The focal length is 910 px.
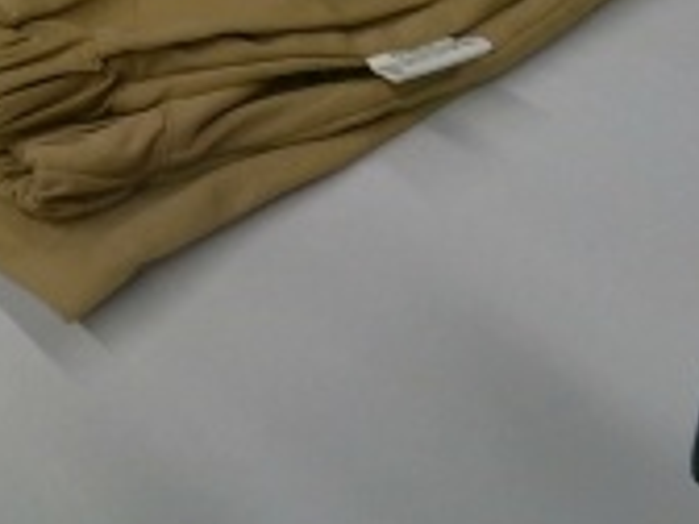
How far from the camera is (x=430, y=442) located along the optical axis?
196 millimetres

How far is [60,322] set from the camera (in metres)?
0.209

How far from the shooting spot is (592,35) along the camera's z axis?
0.266 meters

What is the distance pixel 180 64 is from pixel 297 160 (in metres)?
0.038

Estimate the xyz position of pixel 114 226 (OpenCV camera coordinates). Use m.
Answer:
(-0.056, -0.008, 0.212)

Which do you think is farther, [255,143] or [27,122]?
[255,143]

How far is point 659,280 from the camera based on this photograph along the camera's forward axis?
21.9 cm

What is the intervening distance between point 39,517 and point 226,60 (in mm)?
116

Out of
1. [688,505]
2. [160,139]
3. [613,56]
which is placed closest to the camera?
[688,505]

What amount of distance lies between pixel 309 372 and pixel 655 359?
0.072m

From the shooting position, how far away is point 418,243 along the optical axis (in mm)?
224

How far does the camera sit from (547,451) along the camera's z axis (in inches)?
7.70

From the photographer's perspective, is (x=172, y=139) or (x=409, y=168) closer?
(x=172, y=139)

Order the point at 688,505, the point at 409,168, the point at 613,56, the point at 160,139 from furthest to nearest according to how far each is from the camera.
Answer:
the point at 613,56
the point at 409,168
the point at 160,139
the point at 688,505

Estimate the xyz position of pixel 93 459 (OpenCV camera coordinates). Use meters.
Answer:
(-0.055, 0.043, 0.190)

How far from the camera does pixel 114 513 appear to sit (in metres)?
0.184

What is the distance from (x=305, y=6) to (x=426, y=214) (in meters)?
0.062

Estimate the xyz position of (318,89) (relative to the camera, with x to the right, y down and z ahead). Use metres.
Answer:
(-0.008, -0.044, 0.232)

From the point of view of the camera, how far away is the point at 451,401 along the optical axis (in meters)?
0.201

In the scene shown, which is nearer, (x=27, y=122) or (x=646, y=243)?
(x=27, y=122)

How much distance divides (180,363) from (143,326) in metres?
0.014

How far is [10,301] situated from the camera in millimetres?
212
